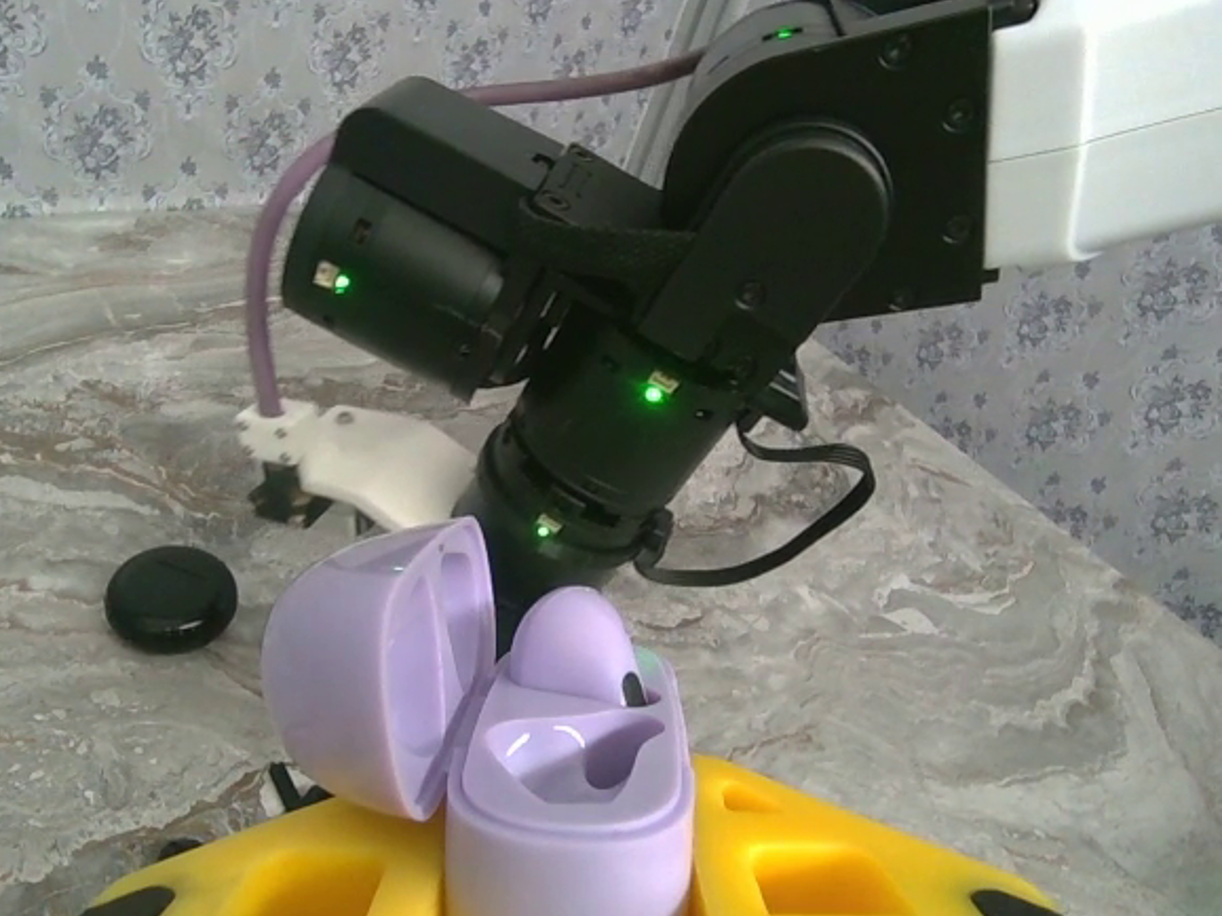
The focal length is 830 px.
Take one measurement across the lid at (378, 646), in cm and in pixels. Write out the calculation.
Physical span ≈ 2.4 cm
Edge pixels: (378, 537), (378, 809)
Apparent span = 809 - 537 = 272 px
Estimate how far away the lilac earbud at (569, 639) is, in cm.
8.4
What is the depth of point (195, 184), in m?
0.597
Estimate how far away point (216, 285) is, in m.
0.519
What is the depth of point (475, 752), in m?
0.070
